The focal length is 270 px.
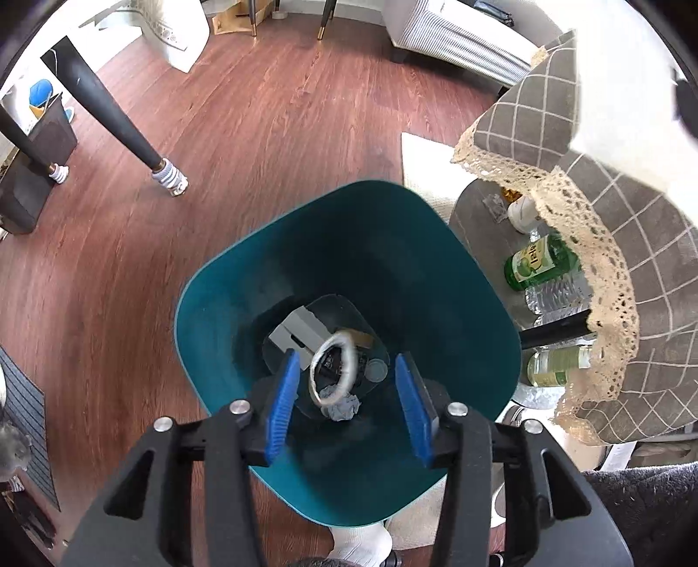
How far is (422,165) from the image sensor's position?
23.52 inches

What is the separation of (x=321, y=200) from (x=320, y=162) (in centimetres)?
41.3

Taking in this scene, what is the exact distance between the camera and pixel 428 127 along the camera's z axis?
65.4 centimetres

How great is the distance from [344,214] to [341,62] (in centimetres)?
86.9

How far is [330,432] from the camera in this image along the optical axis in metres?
0.341

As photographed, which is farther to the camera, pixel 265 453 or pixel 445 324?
pixel 445 324

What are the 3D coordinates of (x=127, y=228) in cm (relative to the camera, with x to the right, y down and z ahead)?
(-47.4, -13.1, 42.4)

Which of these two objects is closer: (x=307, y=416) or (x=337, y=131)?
(x=307, y=416)

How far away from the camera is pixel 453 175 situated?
610 mm

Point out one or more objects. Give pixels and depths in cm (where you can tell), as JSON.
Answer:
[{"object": "tape ring", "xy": [334, 364]}, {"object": "black table leg", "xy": [109, 114]}, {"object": "lace-edged checked cloth", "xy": [611, 244]}, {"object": "teal bin", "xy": [458, 279], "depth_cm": 22.6}, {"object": "grey box", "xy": [301, 332], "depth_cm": 39.6}]

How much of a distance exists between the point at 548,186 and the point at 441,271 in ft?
0.414

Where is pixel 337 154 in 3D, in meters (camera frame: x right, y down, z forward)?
(-0.020, -0.307, 0.560)

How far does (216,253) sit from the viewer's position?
0.452 m

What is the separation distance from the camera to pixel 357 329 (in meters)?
0.452

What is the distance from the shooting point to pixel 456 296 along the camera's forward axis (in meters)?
0.240

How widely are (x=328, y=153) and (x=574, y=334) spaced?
57.6 centimetres

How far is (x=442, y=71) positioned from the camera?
0.815 m
